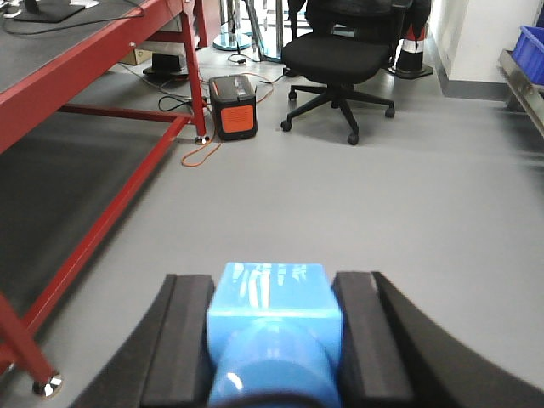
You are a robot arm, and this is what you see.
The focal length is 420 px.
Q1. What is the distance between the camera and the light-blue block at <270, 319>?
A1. about 9.3 cm

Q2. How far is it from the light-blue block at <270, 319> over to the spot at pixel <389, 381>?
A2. about 2.7 cm

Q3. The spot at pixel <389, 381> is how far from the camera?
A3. about 7.9 cm

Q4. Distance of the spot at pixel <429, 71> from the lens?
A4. about 283.2 cm

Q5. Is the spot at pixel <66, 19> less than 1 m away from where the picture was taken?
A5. no

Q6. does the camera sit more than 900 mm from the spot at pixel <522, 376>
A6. yes

